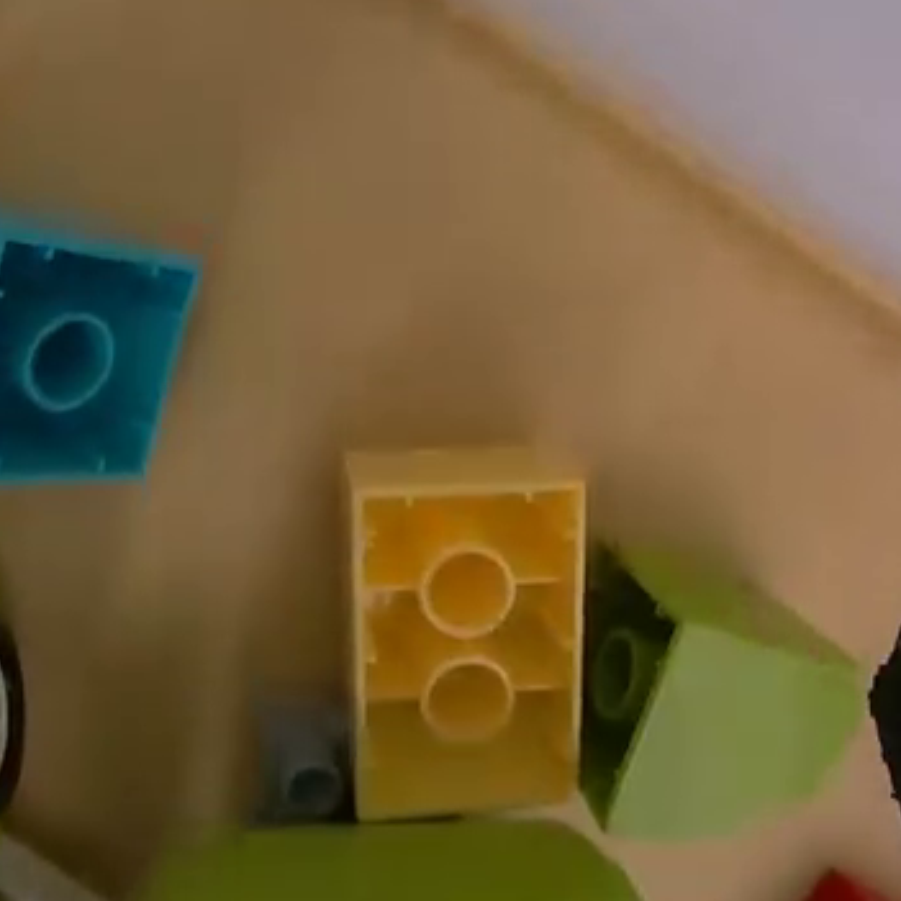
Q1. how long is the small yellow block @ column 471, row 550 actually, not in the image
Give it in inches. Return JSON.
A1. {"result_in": 2}

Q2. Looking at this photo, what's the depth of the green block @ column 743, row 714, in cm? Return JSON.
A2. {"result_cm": 14}

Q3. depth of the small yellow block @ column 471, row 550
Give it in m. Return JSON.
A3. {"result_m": 0.14}

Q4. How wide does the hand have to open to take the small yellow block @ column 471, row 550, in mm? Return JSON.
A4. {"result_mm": 32}

